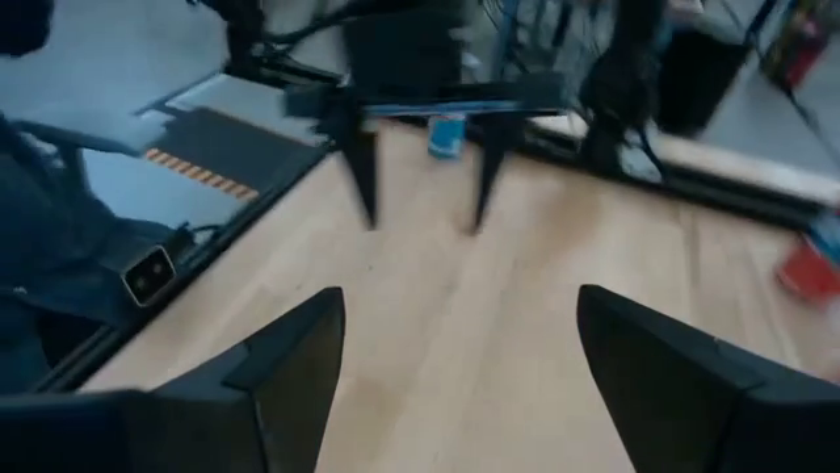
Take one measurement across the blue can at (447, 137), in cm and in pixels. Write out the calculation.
True size ≈ 4.7 cm
Opposite edges: (429, 137), (463, 137)
Size in the image = 463 - 429 = 34 px
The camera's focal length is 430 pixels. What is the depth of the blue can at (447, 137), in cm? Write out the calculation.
Distance = focal length * true size / size in the image = 430 * 4.7 / 34 = 59.4 cm
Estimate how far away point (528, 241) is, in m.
0.495
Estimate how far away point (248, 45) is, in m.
0.701
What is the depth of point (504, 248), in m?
0.482
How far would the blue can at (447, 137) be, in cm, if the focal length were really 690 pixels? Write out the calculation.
Distance = focal length * true size / size in the image = 690 * 4.7 / 34 = 95.4 cm
